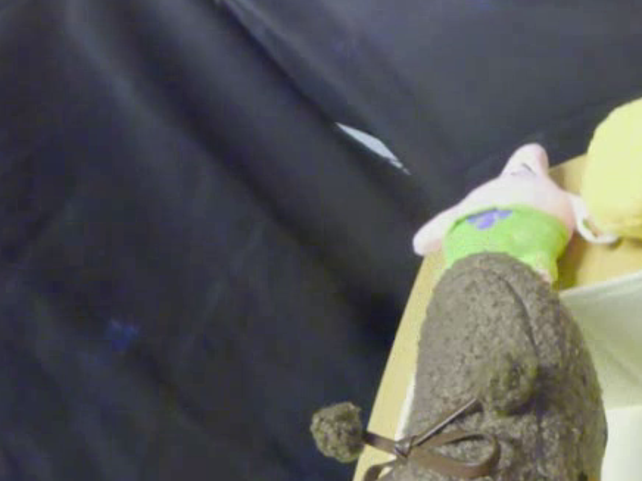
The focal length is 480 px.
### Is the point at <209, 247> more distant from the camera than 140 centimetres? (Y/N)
N.

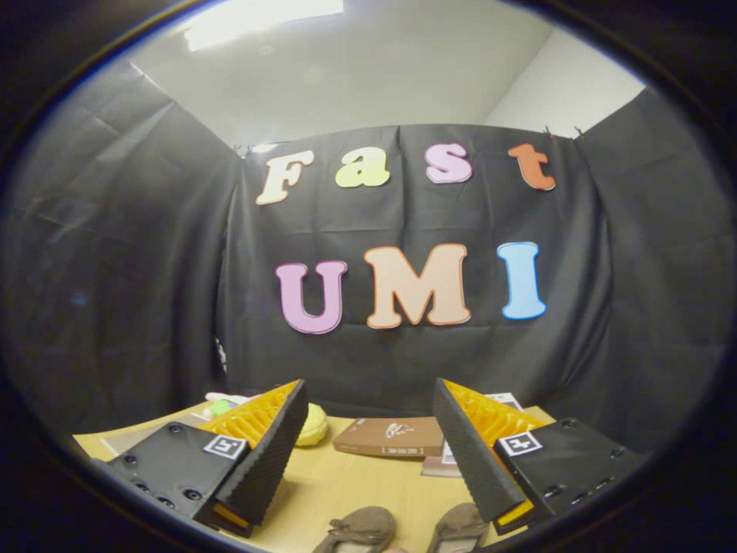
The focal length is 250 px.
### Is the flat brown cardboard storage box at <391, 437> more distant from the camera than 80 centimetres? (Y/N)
N.

